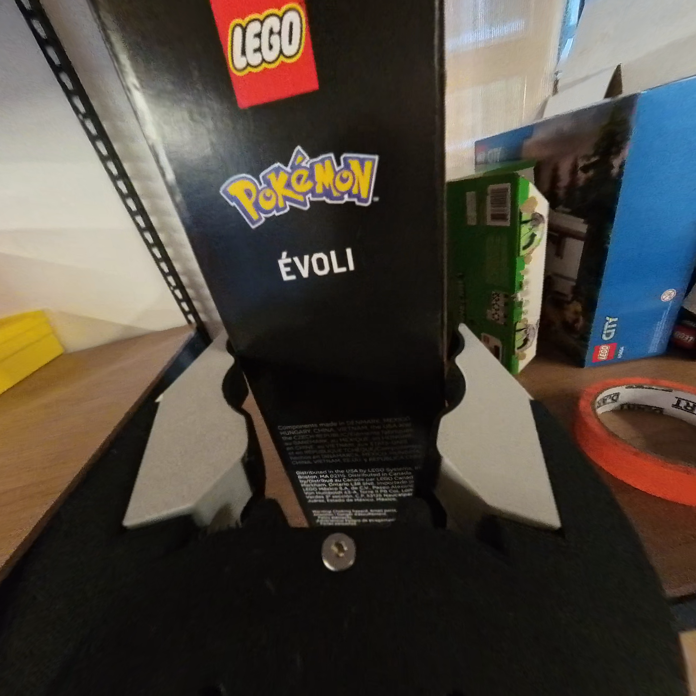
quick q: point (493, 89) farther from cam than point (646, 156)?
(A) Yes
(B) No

A

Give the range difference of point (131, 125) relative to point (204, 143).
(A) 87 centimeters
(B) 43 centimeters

B

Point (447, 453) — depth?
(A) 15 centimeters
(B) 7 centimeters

B

